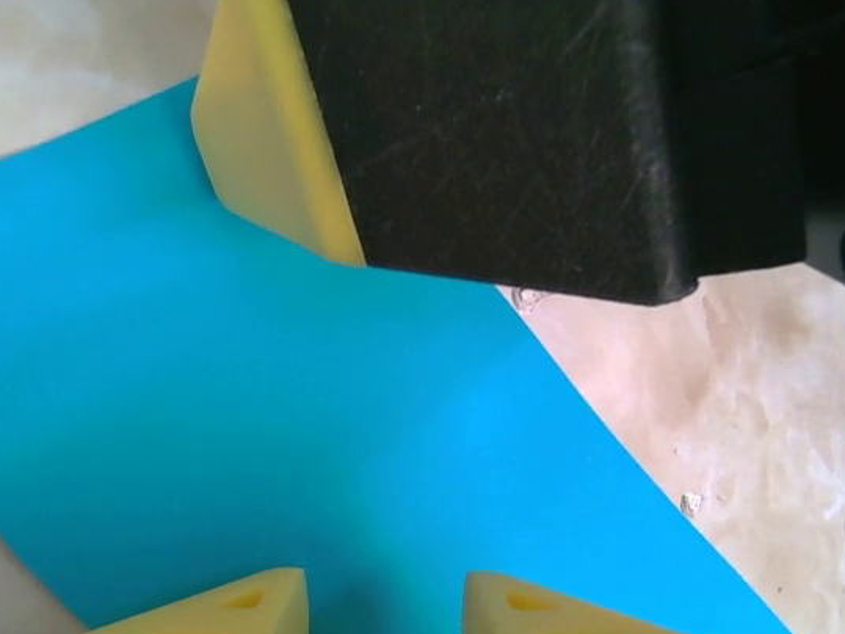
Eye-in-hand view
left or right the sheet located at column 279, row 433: left
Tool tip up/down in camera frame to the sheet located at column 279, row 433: up
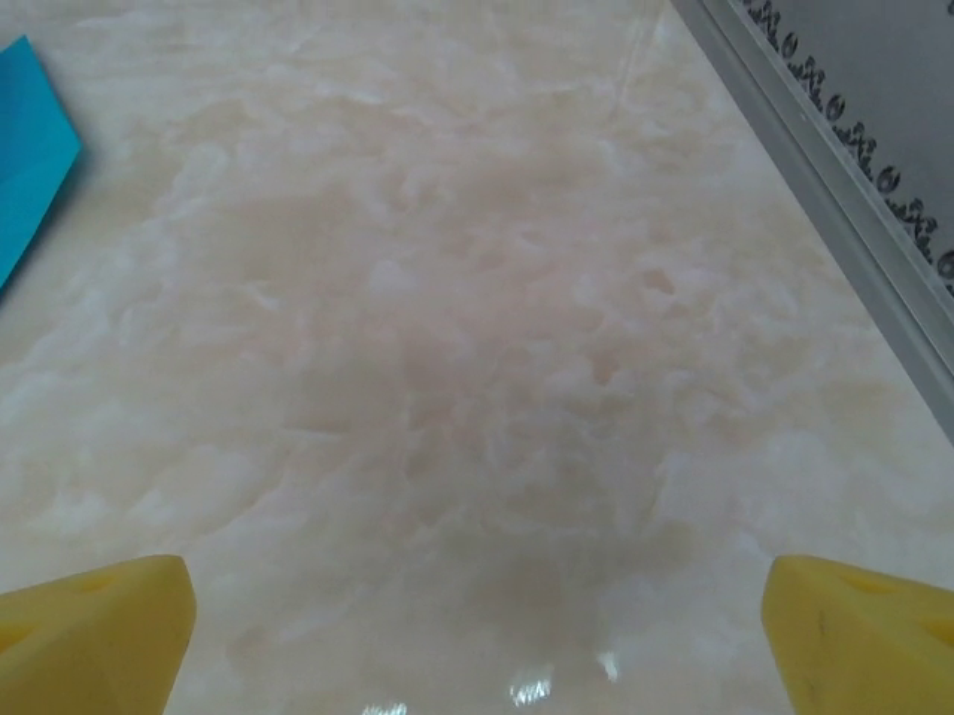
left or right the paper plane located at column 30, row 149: left
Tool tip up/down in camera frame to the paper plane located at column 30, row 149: up
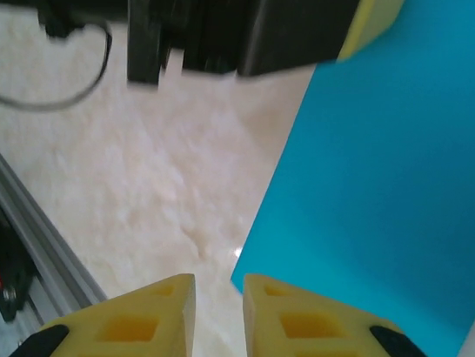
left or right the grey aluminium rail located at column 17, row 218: left
